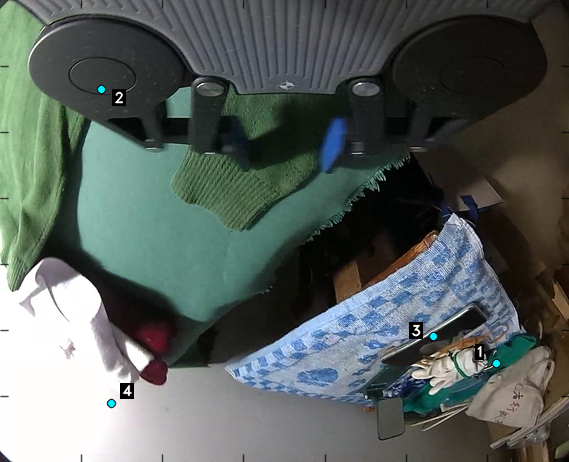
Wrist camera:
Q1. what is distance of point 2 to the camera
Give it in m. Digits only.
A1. 0.048

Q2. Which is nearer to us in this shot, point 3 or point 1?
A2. point 3

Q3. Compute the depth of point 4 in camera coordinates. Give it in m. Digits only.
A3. 0.320

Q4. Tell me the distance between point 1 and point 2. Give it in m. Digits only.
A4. 0.737

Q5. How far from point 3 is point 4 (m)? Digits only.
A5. 0.555

